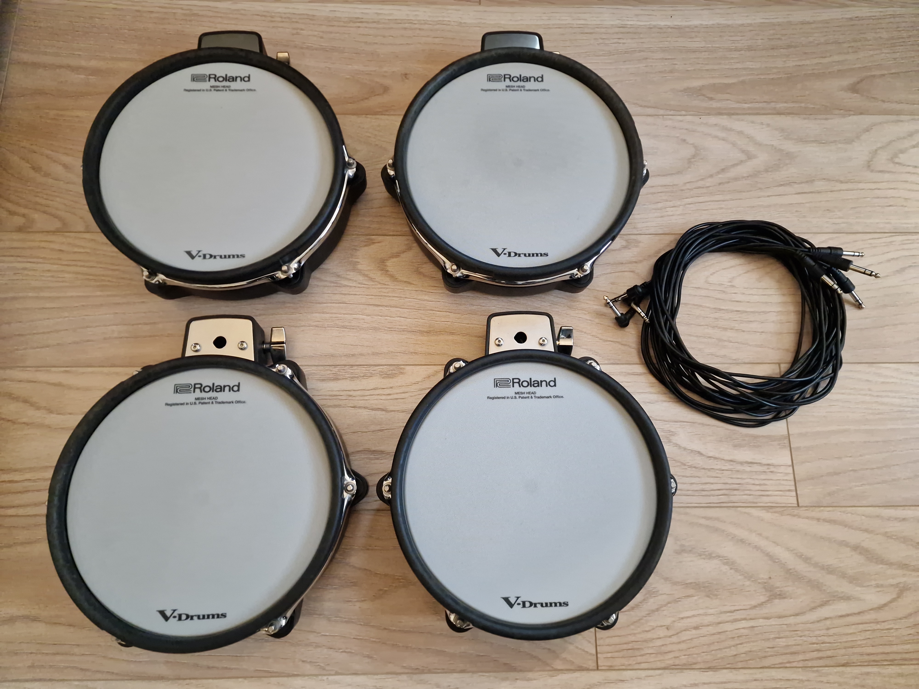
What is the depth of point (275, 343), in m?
0.643
